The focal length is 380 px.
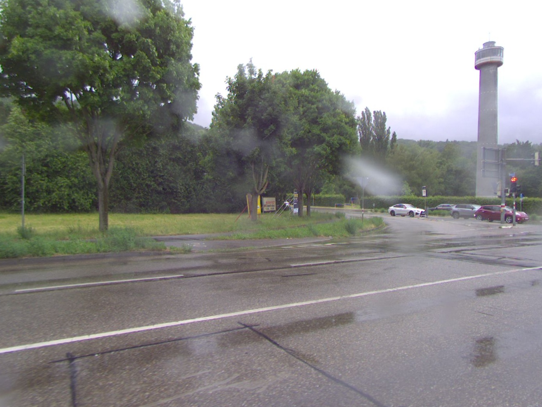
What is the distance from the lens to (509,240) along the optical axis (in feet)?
96.7

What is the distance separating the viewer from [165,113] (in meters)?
16.4

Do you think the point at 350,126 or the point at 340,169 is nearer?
the point at 350,126

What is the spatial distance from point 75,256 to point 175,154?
4167 centimetres

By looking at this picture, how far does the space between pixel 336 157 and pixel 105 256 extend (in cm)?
2362

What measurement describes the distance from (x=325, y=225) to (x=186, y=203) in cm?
2927

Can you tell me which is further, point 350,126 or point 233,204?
point 233,204

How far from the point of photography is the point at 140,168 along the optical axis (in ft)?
144

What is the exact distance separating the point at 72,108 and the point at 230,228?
9.08 meters

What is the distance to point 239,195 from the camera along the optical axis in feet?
166

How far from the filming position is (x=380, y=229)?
90.7ft

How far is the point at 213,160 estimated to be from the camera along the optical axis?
20.9 m

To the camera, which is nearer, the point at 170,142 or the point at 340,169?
the point at 340,169

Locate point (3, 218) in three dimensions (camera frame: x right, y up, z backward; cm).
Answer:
(-2007, -108, -2772)

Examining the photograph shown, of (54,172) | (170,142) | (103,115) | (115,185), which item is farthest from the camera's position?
(170,142)

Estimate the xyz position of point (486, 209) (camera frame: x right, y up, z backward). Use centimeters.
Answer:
(1993, -55, -3647)

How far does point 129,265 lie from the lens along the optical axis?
36.0 feet

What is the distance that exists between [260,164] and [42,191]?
26.9 meters

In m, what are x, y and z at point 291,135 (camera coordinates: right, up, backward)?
(1.51, 4.78, -28.21)

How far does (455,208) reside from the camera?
142ft

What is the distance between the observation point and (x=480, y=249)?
12571 mm

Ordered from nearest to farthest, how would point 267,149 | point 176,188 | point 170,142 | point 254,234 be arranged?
1. point 254,234
2. point 267,149
3. point 176,188
4. point 170,142

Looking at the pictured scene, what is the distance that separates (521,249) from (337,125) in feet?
59.5
